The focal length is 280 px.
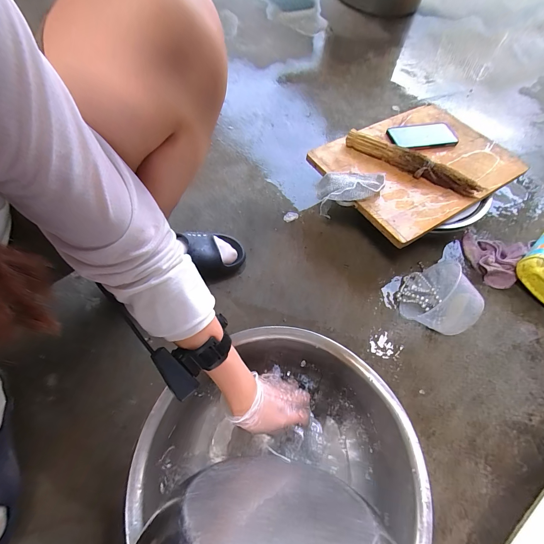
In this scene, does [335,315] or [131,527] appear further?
[335,315]

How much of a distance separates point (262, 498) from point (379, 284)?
48.7 cm

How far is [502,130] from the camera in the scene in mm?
991

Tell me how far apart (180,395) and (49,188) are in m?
0.272

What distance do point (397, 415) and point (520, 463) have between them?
0.279m

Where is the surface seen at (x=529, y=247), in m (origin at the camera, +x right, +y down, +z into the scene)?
(0.607, -0.058, 0.667)

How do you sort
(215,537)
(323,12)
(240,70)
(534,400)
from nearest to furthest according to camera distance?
(215,537), (534,400), (240,70), (323,12)

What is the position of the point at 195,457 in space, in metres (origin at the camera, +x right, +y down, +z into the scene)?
(-0.112, 0.272, 0.414)

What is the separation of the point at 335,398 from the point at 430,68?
4.754 feet

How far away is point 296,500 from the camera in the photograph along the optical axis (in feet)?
1.005

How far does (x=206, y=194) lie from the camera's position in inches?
29.87

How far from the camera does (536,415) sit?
0.525 metres

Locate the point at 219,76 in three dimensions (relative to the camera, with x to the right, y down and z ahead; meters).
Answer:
(-0.052, -0.195, 0.282)

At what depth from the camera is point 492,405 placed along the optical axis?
0.531 meters

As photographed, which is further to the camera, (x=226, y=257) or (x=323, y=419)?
(x=226, y=257)

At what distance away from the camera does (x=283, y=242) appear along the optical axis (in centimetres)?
69.2

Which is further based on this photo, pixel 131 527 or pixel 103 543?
pixel 103 543

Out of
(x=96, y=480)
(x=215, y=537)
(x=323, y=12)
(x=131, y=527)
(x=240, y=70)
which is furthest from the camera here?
(x=323, y=12)

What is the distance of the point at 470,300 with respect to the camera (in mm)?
516

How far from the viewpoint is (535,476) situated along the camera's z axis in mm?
473

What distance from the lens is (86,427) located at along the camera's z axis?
1.612ft

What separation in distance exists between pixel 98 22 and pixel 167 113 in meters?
0.081

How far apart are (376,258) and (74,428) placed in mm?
704
